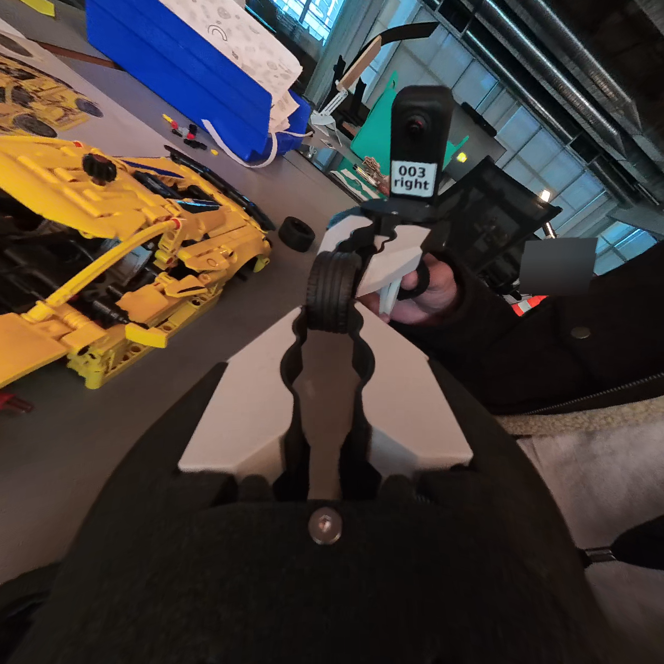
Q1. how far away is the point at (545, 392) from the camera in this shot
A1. That's 0.292 meters.

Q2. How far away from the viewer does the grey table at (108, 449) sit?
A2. Its depth is about 0.131 meters.

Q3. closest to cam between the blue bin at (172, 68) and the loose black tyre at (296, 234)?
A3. The nearer one is the loose black tyre.

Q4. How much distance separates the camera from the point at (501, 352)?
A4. Roughly 0.332 meters from the viewpoint.

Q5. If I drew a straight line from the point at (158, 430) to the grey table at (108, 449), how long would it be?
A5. Somewhere around 0.091 meters.

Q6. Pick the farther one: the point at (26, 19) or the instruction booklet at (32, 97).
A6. The point at (26, 19) lies farther out.

